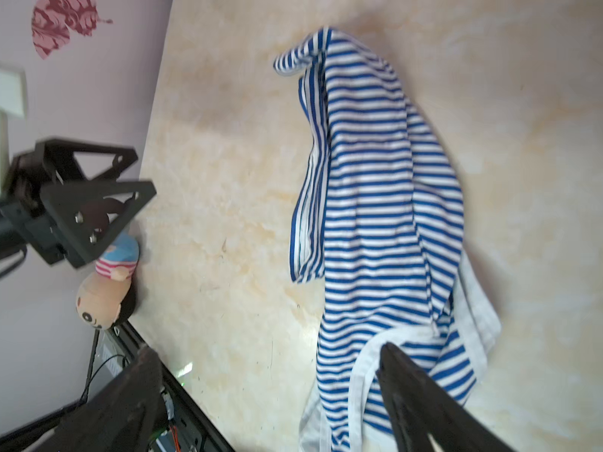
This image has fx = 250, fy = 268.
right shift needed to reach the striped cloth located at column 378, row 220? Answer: yes
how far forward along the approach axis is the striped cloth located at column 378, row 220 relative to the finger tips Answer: 6.0 inches
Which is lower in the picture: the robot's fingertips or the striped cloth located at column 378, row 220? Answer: the robot's fingertips
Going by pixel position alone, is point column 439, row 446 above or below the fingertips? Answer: below
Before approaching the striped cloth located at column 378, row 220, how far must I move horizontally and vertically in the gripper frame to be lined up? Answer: 3.9 inches to the right and 0.8 inches down
